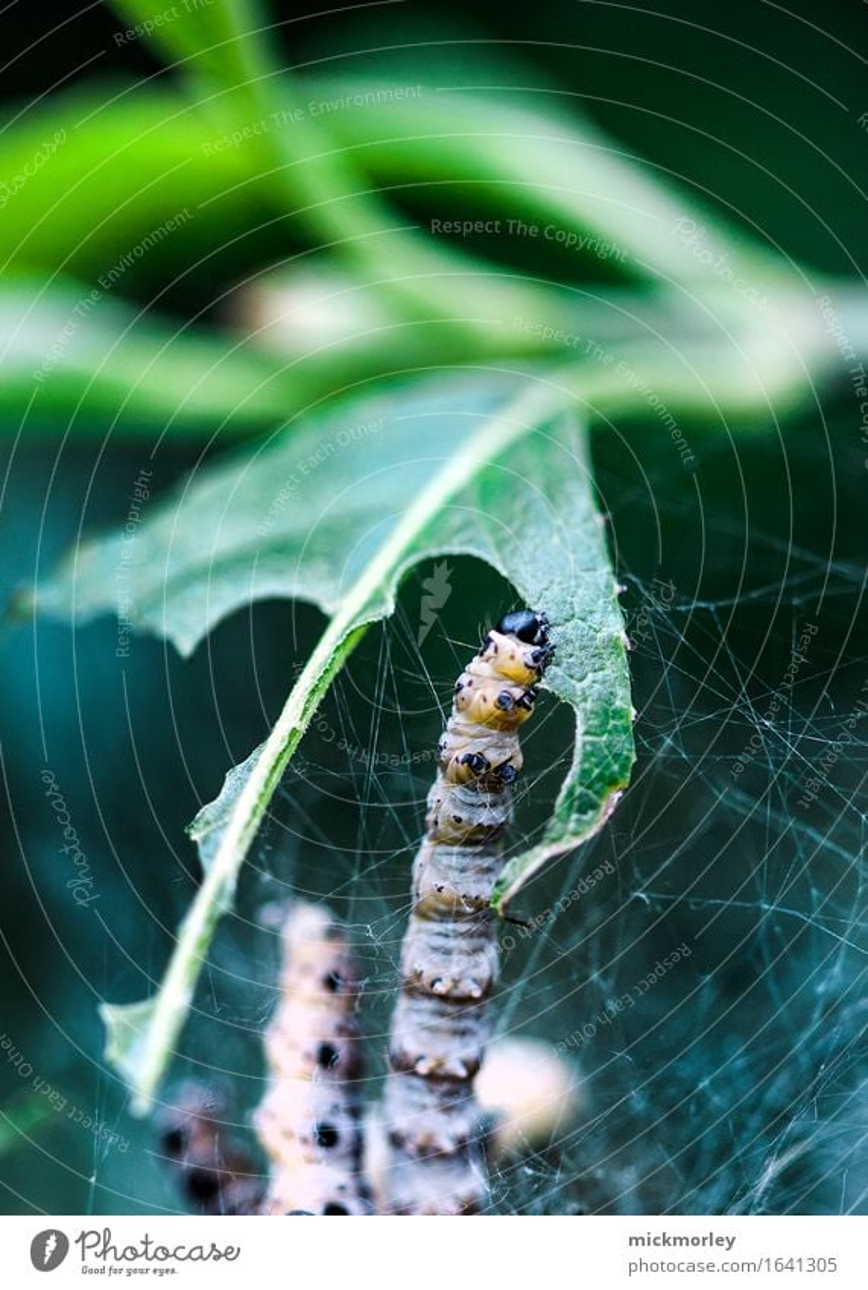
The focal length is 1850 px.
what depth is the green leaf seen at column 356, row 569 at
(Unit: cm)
5.1cm.
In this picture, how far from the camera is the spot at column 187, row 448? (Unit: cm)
5.7cm.
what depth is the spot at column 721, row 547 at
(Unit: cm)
5.8cm.
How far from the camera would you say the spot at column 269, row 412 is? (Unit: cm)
5.6cm.
